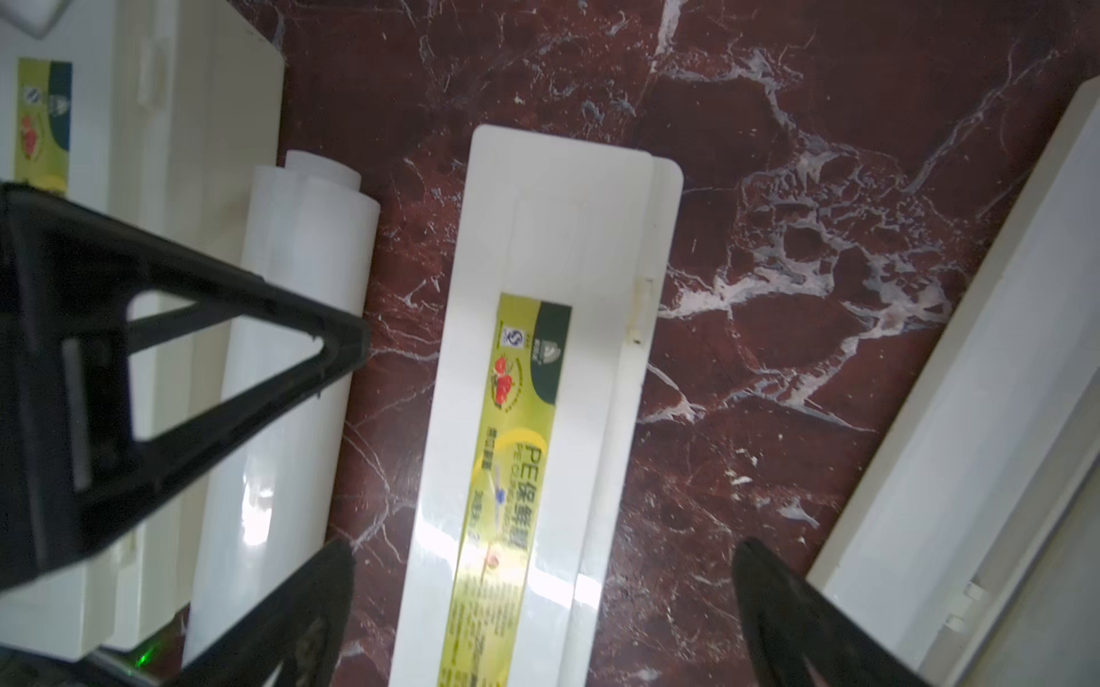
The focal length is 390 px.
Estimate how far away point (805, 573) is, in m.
0.248
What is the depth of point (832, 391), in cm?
24.2
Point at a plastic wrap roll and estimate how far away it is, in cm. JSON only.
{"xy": [311, 218], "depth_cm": 21.0}
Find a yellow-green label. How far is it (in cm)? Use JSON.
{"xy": [533, 323], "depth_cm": 16.0}
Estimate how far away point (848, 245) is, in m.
0.238
